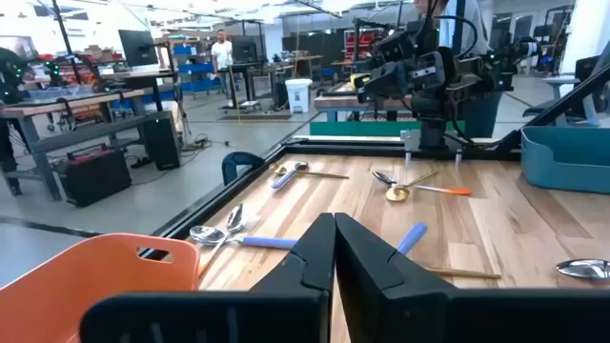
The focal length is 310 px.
**What's the depth of the point at (110, 228) in this frame?**
2.31 metres

**the camera and the point at (132, 215) less than 4 metres apart?**
yes

**From the camera, how far is the point at (110, 208)?**
2.66 metres

**How far off is the point at (131, 193) from whoever took this picture?**
2.92 metres

**The point at (579, 149) and the point at (490, 234): which one is nearer to the camera?**
the point at (490, 234)

